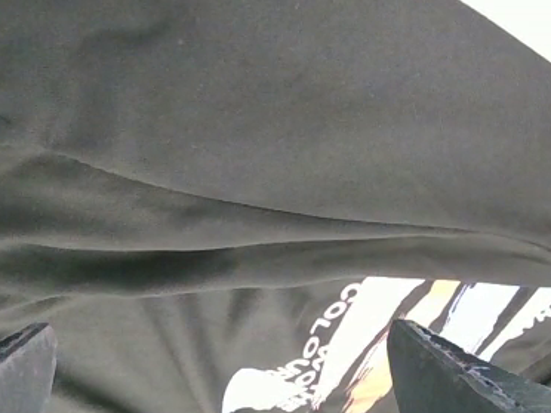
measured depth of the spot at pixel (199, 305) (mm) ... 231
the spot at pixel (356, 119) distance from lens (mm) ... 193
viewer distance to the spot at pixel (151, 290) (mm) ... 192
